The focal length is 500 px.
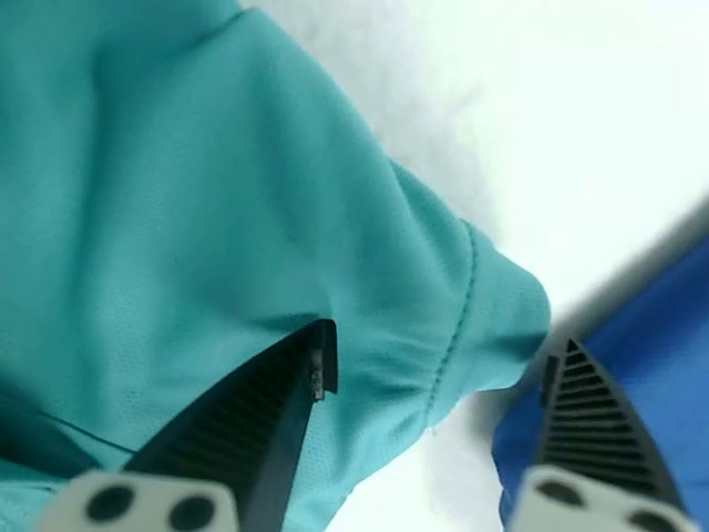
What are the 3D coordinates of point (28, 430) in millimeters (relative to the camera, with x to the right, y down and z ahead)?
(-90, 44, 134)

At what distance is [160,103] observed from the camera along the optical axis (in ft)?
0.370

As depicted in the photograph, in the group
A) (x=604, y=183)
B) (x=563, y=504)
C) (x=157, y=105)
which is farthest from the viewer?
(x=604, y=183)

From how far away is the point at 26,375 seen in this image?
13.0 cm

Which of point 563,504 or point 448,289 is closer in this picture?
point 563,504

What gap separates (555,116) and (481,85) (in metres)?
0.022

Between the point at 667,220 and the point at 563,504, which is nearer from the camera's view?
the point at 563,504

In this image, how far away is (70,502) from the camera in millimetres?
69

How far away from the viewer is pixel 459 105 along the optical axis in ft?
0.423

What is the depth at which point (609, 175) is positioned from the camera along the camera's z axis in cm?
13.7

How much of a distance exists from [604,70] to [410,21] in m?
0.052

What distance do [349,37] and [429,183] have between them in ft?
0.136

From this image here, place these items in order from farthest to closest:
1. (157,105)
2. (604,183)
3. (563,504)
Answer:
(604,183), (157,105), (563,504)

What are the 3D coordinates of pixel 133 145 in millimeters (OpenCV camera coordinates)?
(-54, -28, 116)

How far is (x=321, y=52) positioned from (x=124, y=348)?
91mm

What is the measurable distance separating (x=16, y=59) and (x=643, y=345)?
0.551ft

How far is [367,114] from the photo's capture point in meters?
0.127

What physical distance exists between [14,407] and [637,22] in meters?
0.190

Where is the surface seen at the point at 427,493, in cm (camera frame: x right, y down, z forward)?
(2.0, 7.4, 16.2)

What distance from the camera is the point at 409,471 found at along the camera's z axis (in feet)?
0.522

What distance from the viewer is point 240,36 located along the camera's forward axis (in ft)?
0.358

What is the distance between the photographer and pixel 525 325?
13.0 centimetres
